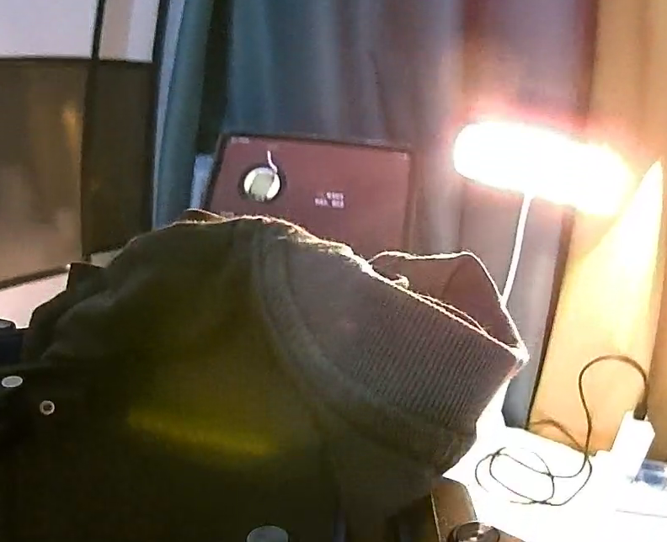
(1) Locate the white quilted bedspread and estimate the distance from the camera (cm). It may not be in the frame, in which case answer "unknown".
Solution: unknown
